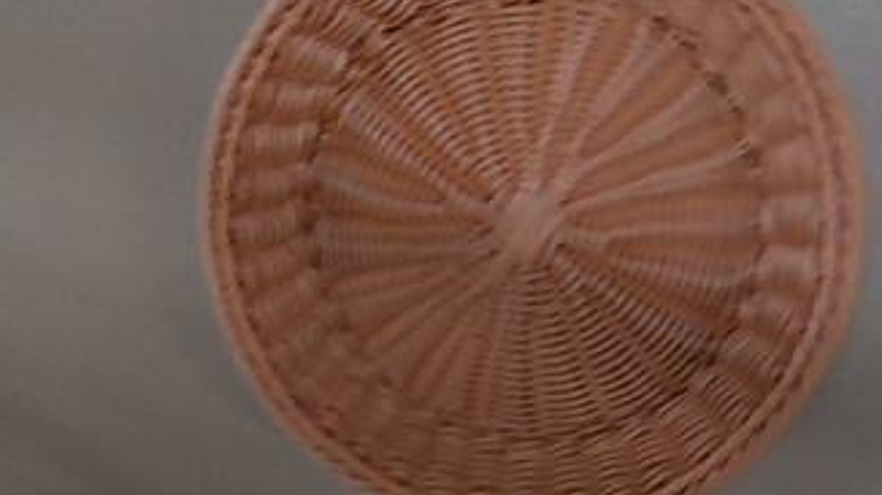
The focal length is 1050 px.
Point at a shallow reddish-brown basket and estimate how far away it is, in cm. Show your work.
Position in the image: (534, 193)
Opposite edges: (207, 182), (860, 233)
Size in pixels = sqrt((860 - 207)^2 + (233 - 182)^2) = 655 px
Physical size: about 28.8 cm
Distance = focal length * physical size / size in pixels = 1050 * 28.8 / 655 = 46.2 cm
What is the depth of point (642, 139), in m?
0.485
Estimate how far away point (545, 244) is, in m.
0.504
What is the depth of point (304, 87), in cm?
49.0
